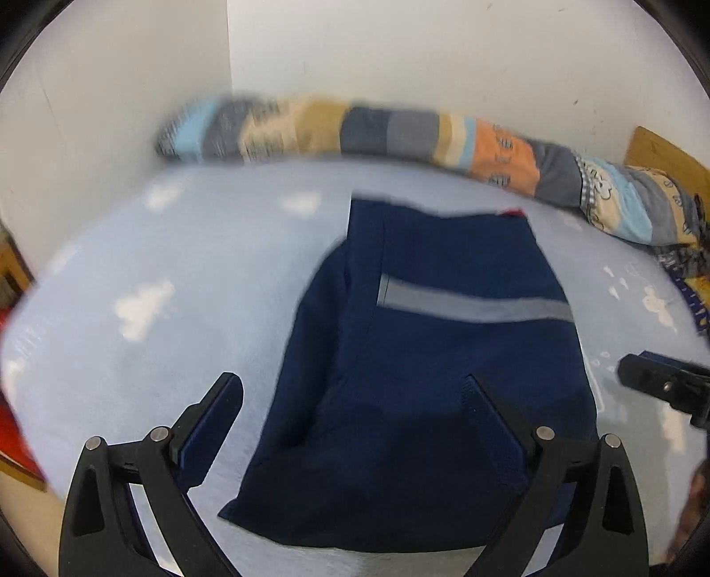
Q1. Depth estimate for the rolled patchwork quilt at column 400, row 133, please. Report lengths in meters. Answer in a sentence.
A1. The rolled patchwork quilt at column 400, row 133 is at a depth of 0.539 meters.

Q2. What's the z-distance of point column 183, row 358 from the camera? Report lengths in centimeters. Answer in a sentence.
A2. The estimated depth of point column 183, row 358 from the camera is 22.4 centimeters.

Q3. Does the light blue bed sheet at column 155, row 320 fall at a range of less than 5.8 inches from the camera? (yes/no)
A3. No

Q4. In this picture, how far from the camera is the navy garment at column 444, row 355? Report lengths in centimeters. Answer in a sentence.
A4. From the lens, the navy garment at column 444, row 355 is about 18.0 centimeters away.

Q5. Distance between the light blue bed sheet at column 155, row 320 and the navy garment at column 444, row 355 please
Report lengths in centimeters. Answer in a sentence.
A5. A string stretched from the light blue bed sheet at column 155, row 320 to the navy garment at column 444, row 355 would measure 30.3 centimeters.

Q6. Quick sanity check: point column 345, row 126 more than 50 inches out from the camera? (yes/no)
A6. No

